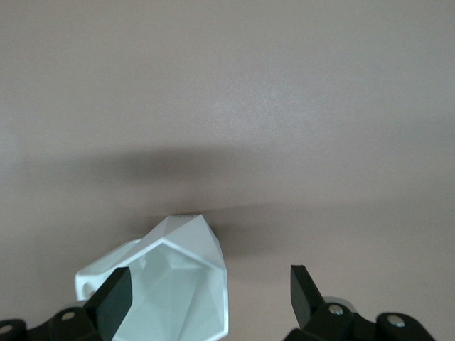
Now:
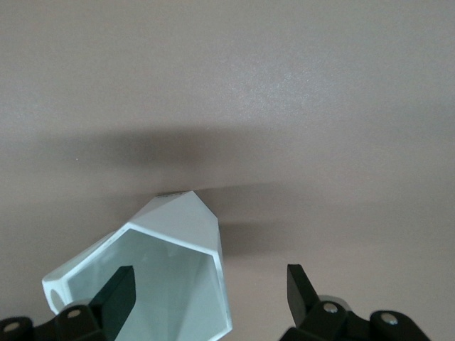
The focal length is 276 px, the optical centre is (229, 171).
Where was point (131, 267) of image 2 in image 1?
on the gripper
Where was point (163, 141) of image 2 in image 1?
[174, 167]
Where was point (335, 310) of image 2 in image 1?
on the gripper
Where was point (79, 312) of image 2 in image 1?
on the gripper
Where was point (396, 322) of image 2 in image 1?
on the gripper
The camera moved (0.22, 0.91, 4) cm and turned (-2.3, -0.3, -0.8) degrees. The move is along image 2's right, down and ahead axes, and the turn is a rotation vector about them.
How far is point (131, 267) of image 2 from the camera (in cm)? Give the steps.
Same point in image 1: it moves with the camera, so can't triangulate
Depth: about 14.7 cm
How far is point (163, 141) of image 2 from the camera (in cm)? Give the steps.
Same point in image 1: (174, 167)
Lens distortion: small
Without the rotation = (174, 167) rotated by (2.3, 0.3, 0.8) degrees = (176, 155)
Parallax in y = 155 - 141 = 14 px
Pixels from centre = 155 - 171 = -16 px
Depth = (focal length * move down - pixels from centre * move ahead) / parallax = (276 * 0.91 - (-16) * 4) / 14 = (251.16 - (-64)) / 14 = 315.16 / 14 = 22.5 cm
